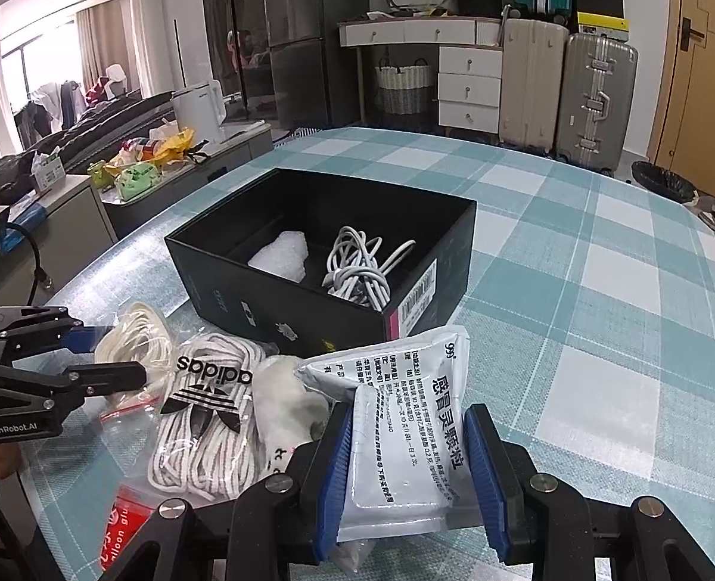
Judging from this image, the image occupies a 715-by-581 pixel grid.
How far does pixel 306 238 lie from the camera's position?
0.318 meters

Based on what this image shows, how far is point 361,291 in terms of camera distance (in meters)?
0.223

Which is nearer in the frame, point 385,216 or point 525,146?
point 385,216

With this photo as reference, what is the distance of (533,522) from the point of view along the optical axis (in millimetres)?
58

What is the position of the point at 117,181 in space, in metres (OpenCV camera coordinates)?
(-0.668, -0.310, 0.818)

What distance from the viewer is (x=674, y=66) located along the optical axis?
1.142 metres

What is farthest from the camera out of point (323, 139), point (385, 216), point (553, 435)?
point (323, 139)

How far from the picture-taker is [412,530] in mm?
90

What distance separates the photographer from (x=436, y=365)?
128mm

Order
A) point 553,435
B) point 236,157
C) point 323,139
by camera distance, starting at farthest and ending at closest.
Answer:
point 236,157
point 323,139
point 553,435

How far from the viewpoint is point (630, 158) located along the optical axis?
1.602 meters

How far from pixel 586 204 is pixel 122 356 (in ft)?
1.560

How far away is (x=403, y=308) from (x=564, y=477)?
0.391 feet

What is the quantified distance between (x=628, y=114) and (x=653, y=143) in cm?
57.2

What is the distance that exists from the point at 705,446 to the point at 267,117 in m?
3.147

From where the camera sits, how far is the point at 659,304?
227mm

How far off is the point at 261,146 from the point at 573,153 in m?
1.420

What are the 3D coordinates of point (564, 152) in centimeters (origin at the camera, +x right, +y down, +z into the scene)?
(99.7, -71.8, 152.3)

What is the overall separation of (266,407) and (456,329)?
0.093 meters

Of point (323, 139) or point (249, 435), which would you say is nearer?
point (249, 435)

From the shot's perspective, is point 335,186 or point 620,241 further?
point 620,241

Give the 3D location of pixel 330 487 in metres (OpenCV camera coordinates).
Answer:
(-0.007, 0.045, 0.075)

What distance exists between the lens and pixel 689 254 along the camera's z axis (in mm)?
277
